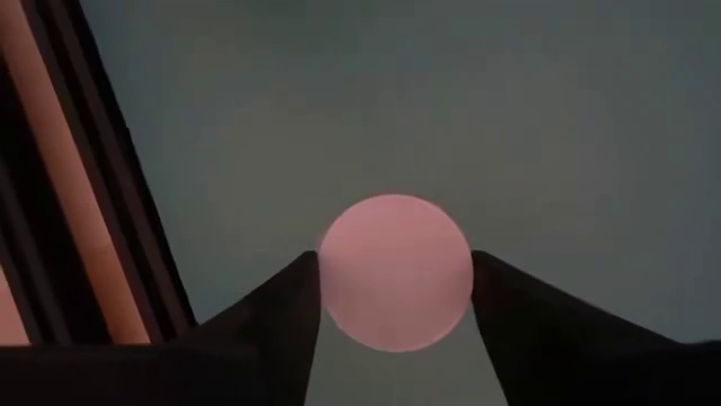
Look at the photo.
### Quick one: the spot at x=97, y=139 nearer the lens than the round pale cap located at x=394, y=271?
No

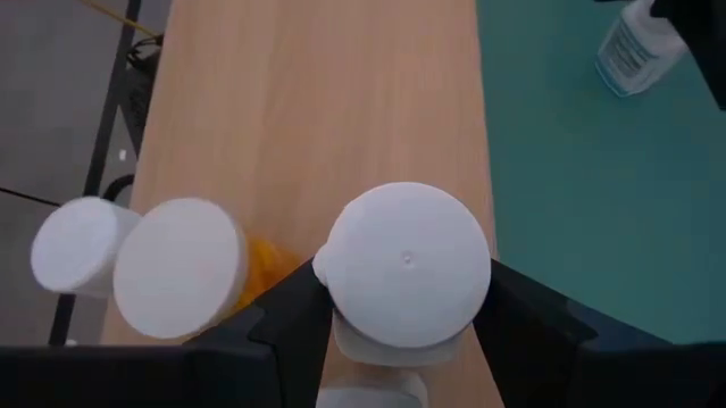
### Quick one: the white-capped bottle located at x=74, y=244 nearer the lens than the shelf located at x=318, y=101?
Yes

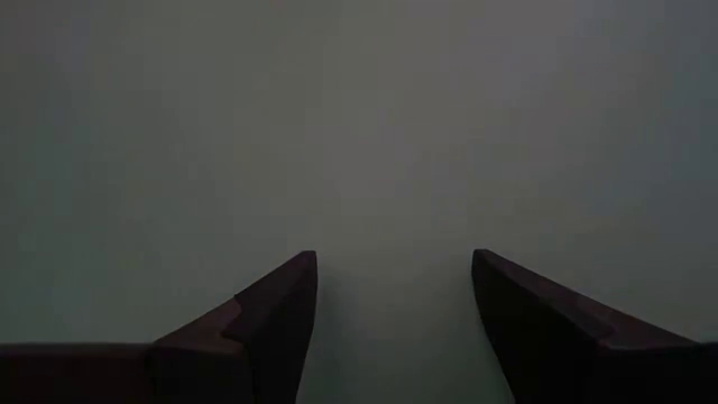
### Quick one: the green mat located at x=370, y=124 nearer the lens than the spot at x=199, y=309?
No

